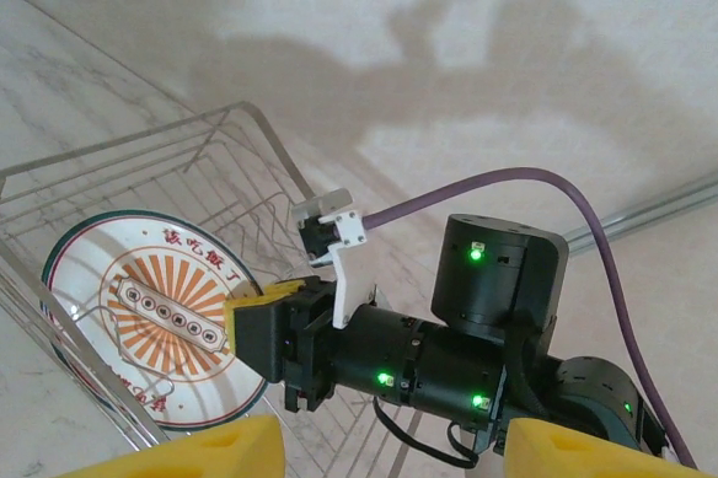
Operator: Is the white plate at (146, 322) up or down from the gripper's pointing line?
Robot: It's down in the gripper's frame.
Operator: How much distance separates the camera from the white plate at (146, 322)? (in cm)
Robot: I'd estimate 37 centimetres.
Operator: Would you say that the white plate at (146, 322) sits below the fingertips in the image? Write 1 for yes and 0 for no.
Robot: 0.
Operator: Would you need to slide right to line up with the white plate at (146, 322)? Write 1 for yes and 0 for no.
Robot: 0
